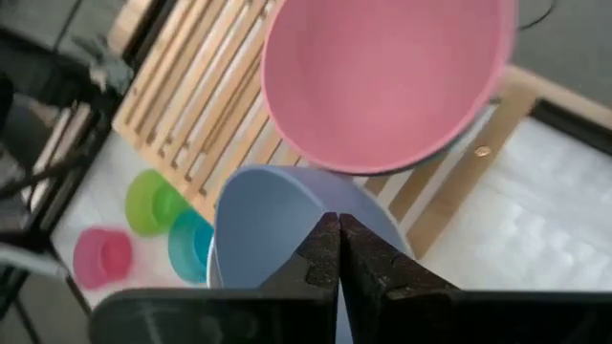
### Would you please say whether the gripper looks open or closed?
It looks closed

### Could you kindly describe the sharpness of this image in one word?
Blurry

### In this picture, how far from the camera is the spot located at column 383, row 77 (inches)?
9 inches.

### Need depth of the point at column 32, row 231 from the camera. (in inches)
28 inches.

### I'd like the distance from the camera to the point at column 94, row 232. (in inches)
24 inches.

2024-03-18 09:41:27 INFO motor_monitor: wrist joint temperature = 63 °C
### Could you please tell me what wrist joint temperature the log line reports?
The log line reports a wrist joint temperature of 63 °C.

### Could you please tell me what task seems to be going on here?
Handling or sorting colourful dishes

